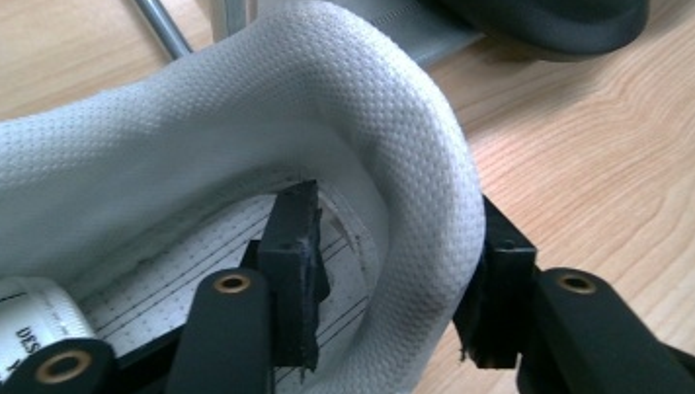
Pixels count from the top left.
Estimate, in the real 3D scene, the distance from the surface at <24, 106> to the surface at <164, 49>. No need to be exact. -> 0.05 m
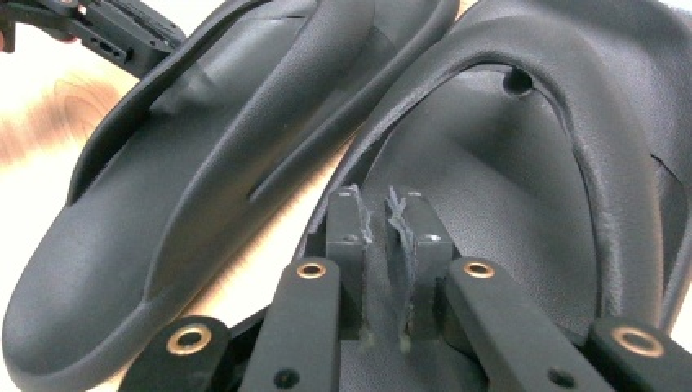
Estimate, in the real 3D scene, the distance from the surface at <77, 276> to the surface at <332, 270>. No need to be exact. -> 0.15 m
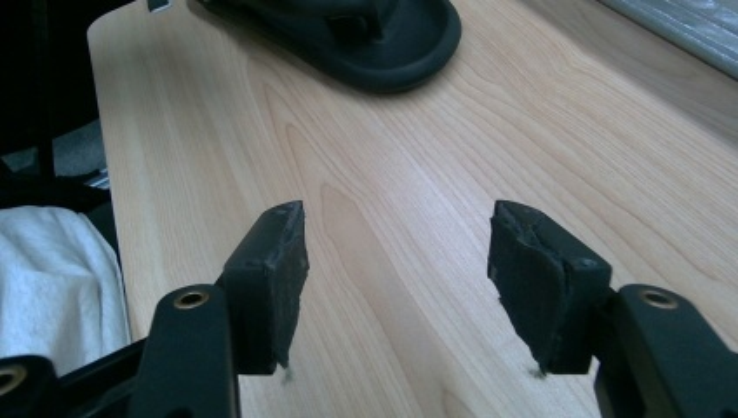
Estimate, in the real 3D scene, the distance from the surface at <683, 138> to the surface at <664, 21>. No need to be exact. -> 0.09 m
